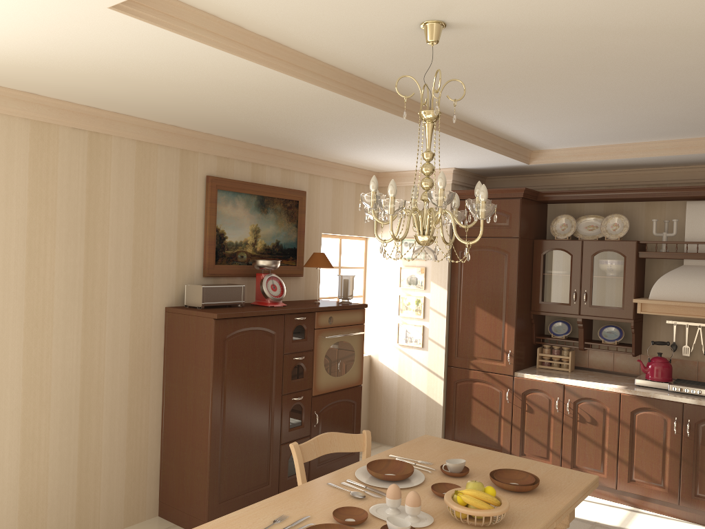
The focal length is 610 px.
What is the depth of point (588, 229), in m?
4.96
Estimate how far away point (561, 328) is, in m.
5.11
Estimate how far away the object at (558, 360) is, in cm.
512.4
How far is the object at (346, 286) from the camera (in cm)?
477.5
